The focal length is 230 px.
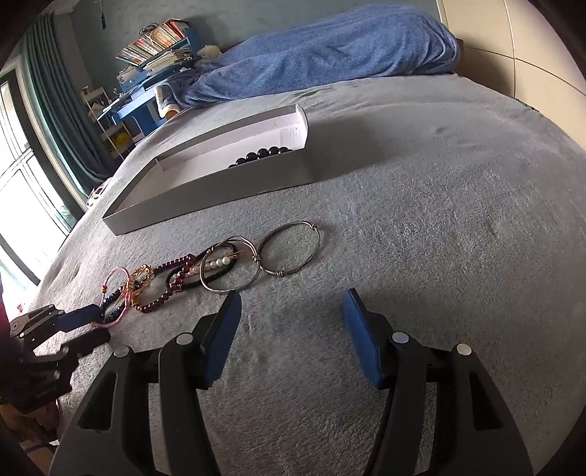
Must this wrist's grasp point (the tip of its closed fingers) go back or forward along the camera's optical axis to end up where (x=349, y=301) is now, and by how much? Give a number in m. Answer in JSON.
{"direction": "back", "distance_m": 0.022}

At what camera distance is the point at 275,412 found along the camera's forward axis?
0.085 metres

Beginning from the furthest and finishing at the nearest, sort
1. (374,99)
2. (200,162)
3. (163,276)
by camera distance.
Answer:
1. (374,99)
2. (200,162)
3. (163,276)

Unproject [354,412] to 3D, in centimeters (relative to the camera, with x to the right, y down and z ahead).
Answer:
(2.9, 7.8, 7.7)

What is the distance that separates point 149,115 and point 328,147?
2066mm

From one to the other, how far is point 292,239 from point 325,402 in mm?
112

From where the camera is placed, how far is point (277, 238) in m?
0.169

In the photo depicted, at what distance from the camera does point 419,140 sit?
8.78 inches

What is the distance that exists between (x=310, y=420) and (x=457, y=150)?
0.937 ft

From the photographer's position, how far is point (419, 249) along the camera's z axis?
0.127 metres

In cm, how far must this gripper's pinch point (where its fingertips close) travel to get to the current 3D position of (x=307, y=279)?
1.8

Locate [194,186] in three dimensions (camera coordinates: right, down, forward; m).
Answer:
(-0.095, -0.053, 0.206)

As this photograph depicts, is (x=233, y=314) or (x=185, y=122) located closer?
(x=233, y=314)

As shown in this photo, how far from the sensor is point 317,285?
0.132 m

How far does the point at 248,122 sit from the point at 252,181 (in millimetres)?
191

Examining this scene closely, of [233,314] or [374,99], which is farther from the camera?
[374,99]

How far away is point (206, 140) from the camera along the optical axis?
0.349m

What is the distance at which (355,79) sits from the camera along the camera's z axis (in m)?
0.658

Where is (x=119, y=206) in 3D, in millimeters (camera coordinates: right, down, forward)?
(-264, -52, 272)

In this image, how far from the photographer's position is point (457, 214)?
136 millimetres

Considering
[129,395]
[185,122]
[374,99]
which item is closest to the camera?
[129,395]

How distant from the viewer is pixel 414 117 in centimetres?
27.9

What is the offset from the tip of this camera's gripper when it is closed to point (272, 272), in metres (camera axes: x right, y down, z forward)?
(-0.013, -0.015, 0.017)

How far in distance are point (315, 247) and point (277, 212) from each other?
55mm

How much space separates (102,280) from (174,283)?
0.151 meters

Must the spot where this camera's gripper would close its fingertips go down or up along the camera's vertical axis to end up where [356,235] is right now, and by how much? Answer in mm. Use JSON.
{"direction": "up", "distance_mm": 39}

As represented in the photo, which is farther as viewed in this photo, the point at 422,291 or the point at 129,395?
the point at 422,291
